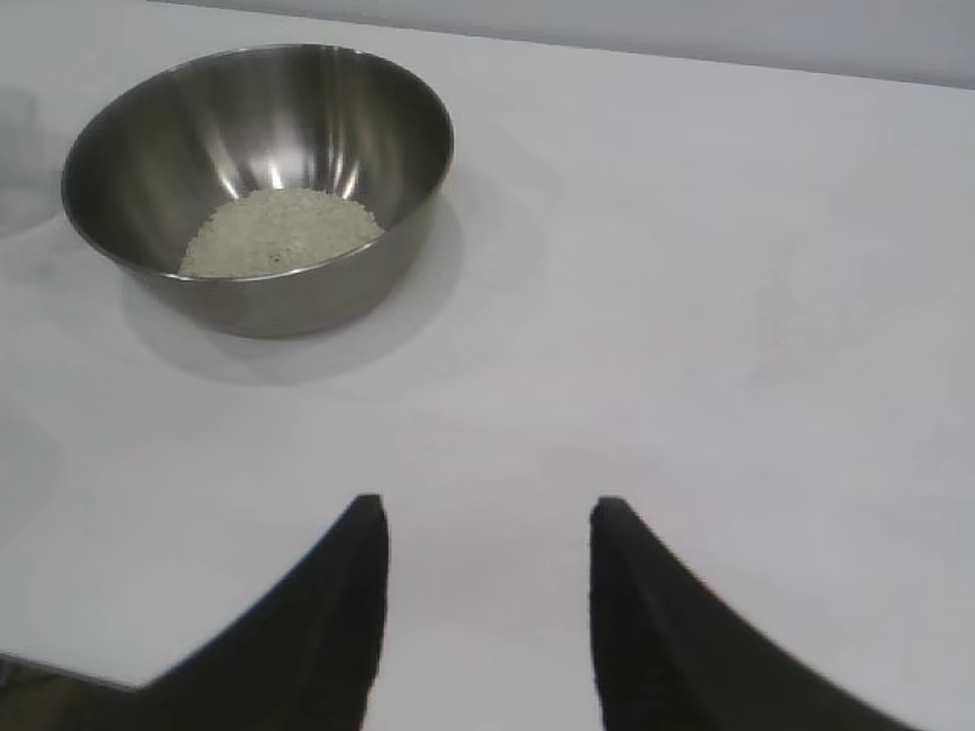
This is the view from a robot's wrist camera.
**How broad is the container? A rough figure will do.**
I'd say 18 cm.

